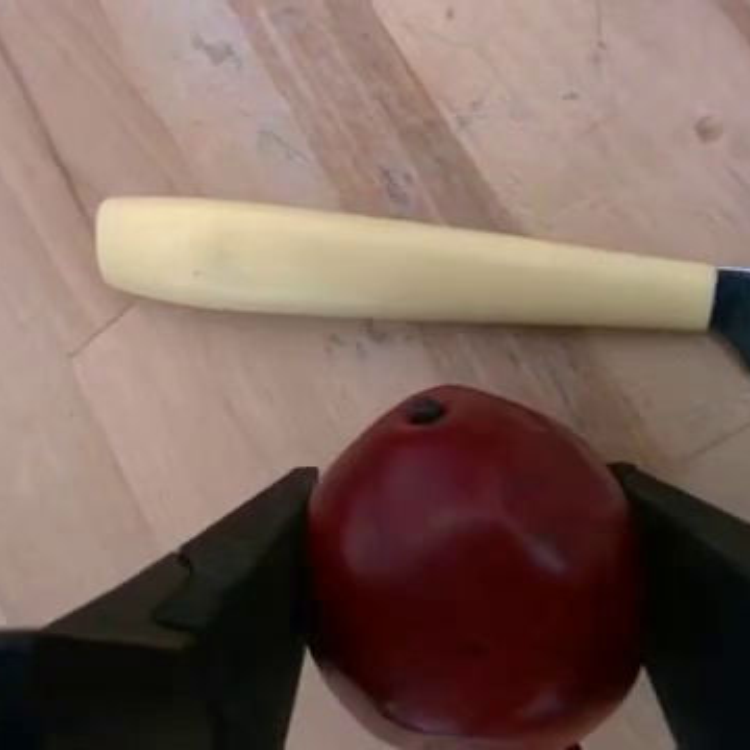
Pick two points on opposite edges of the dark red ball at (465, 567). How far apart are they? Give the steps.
True size ≈ 4.0 cm
Edge pixels: (309, 567), (636, 567)
Size in pixels = 636 − 309 = 327 px
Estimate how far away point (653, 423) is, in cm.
10.7
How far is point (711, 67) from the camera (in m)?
0.103
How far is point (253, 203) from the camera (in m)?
0.129
